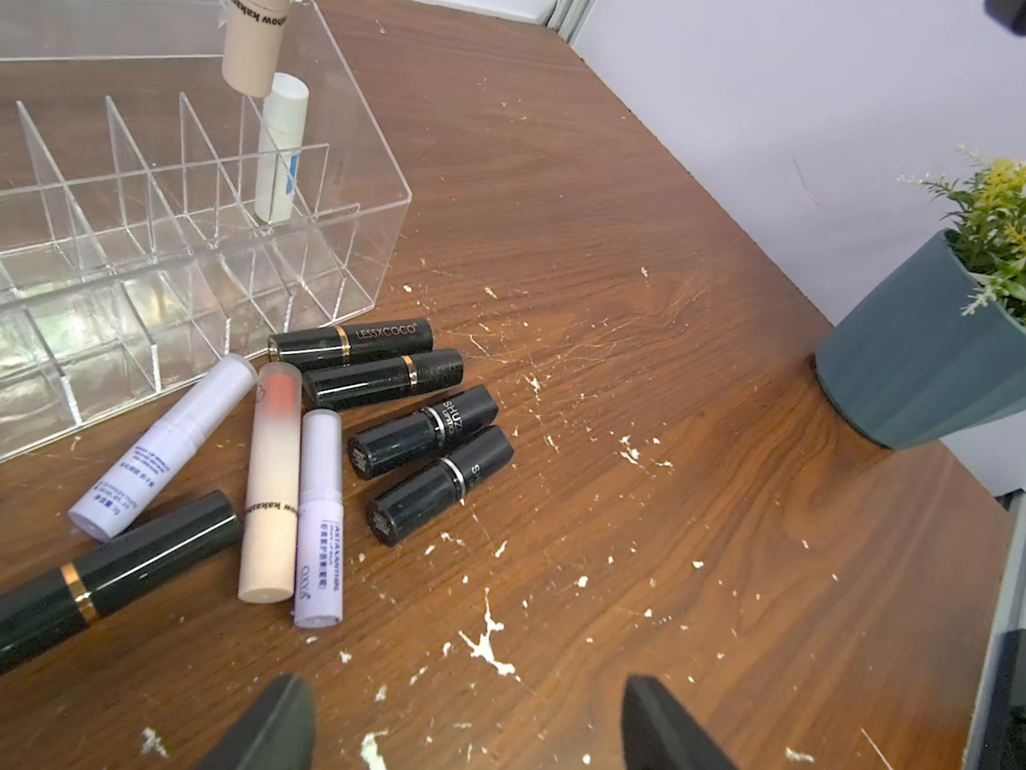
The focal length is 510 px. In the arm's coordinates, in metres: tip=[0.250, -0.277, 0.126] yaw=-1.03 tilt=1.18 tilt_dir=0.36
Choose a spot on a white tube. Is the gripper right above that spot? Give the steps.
White tube: at (147, 467)
Where the gripper would land: (335, 755)
Error right in the picture ≈ -0.082 m
Error up in the picture ≈ 0.076 m
Picture right, in the arm's axes = (cos(yaw), sin(yaw)) = (cos(-1.03), sin(-1.03)) = (0.515, -0.857)
Picture up, in the arm's axes = (-sin(yaw), cos(yaw)) = (0.857, 0.515)
Move = error right × picture right + error up × picture up = -0.082 × (0.515, -0.857) + 0.076 × (0.857, 0.515) = (0.023, 0.109) m
Target = tip + move = (0.250, -0.277) + (0.023, 0.109) = (0.273, -0.168) m
Distance to move = √(0.023² + 0.109²) = 0.111 m
Lined up (within 0.02 m)? 0.111 ≥ 0.02, so no
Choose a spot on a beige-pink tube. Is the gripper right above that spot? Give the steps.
Beige-pink tube: at (254, 34)
Where the gripper would land: (335, 755)
Error right in the picture ≈ -0.082 m
Error up in the picture ≈ 0.193 m
Picture right, in the arm's axes = (cos(yaw), sin(yaw)) = (cos(-1.03), sin(-1.03)) = (0.515, -0.857)
Picture up, in the arm's axes = (-sin(yaw), cos(yaw)) = (0.857, 0.515)
Move = error right × picture right + error up × picture up = -0.082 × (0.515, -0.857) + 0.193 × (0.857, 0.515) = (0.123, 0.170) m
Target = tip + move = (0.250, -0.277) + (0.123, 0.170) = (0.373, -0.107) m
Distance to move = √(0.123² + 0.170²) = 0.210 m
Lined up (within 0.02 m)? 0.210 ≥ 0.02, so no
